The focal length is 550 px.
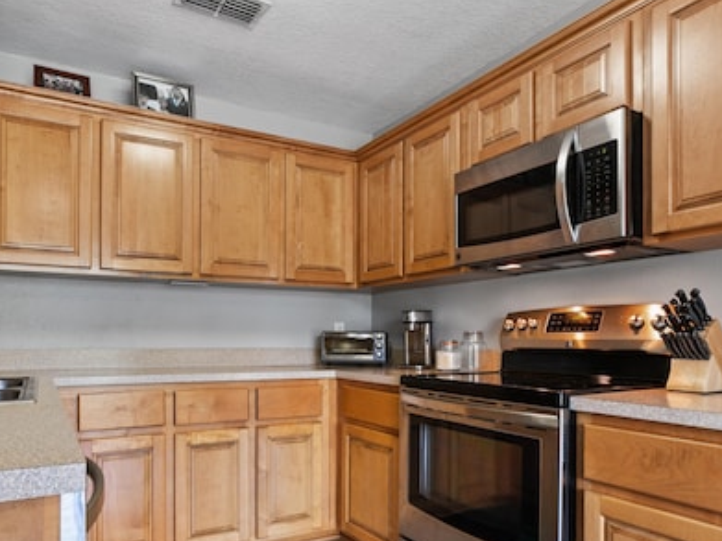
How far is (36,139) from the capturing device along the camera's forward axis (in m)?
2.38

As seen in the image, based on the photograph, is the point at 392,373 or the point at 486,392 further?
the point at 392,373

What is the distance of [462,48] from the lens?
2.67m

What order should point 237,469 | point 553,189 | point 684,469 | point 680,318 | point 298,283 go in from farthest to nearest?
point 298,283, point 237,469, point 553,189, point 680,318, point 684,469

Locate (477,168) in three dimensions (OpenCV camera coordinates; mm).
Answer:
(468, -407, 2341)

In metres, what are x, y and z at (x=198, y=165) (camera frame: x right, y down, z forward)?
(-0.81, -0.52, 2.75)

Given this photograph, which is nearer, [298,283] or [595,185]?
[595,185]

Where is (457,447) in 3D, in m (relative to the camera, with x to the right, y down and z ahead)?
(0.34, 0.64, 1.98)

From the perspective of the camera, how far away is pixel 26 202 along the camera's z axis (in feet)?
7.71

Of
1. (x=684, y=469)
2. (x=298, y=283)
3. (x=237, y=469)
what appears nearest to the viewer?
(x=684, y=469)

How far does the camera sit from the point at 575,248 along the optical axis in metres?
1.92

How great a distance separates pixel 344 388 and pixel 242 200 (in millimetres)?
1097

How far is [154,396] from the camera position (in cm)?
231

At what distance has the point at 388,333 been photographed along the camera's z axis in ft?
11.3

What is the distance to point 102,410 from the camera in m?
2.19

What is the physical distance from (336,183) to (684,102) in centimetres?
182

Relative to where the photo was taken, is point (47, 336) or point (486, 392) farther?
point (47, 336)

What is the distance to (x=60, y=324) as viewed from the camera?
8.67 ft

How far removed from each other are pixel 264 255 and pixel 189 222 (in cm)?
43

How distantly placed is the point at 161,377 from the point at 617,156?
6.30 ft

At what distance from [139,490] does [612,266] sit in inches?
83.9

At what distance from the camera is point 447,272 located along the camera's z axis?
2579mm

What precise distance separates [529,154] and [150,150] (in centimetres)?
171
